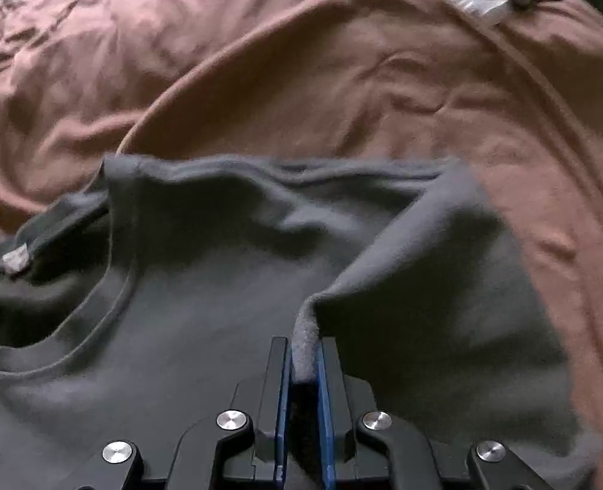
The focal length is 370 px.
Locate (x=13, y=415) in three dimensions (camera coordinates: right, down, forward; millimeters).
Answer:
(-175, 102, 156)

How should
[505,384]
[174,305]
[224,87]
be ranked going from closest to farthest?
[505,384] → [174,305] → [224,87]

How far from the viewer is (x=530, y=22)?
0.814ft

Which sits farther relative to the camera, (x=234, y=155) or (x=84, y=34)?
(x=84, y=34)

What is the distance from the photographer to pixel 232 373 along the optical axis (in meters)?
0.17

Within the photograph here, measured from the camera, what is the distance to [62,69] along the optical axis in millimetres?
229

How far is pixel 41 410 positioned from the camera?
16.0 centimetres

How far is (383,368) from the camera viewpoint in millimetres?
152

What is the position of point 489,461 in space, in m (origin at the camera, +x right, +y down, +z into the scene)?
(0.039, 0.044, 0.060)

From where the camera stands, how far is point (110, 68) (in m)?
0.23

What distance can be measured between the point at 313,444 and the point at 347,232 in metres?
0.12

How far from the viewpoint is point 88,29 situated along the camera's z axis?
242mm

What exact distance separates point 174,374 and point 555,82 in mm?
355

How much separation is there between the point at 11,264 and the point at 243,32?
0.23 meters

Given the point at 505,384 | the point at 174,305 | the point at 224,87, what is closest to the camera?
the point at 505,384

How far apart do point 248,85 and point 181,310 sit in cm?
15.0

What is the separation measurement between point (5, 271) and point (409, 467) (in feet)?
0.82

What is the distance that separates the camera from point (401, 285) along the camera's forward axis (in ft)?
0.49

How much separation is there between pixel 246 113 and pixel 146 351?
0.16 metres

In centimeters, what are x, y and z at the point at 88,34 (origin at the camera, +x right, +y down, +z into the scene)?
(-18.0, -18.0, 24.0)

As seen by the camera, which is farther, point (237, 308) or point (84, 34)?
point (84, 34)

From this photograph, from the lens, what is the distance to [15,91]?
210 mm
